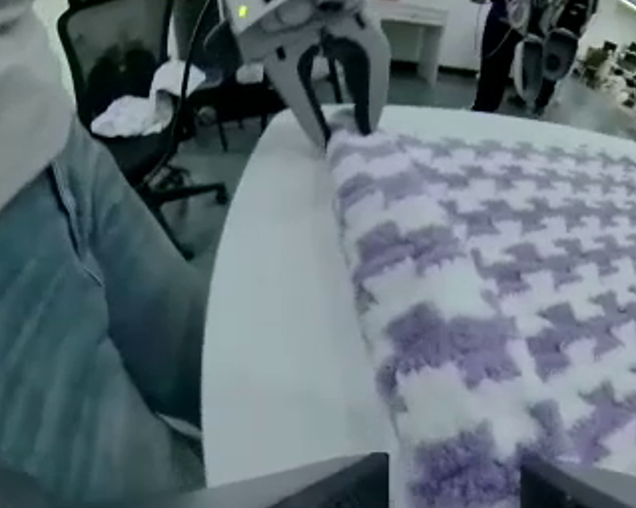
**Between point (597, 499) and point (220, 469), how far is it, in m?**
0.155

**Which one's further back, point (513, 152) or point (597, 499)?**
point (513, 152)

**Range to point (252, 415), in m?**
0.130

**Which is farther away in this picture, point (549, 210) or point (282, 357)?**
point (549, 210)

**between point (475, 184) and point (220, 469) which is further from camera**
point (475, 184)

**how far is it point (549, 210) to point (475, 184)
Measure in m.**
0.067

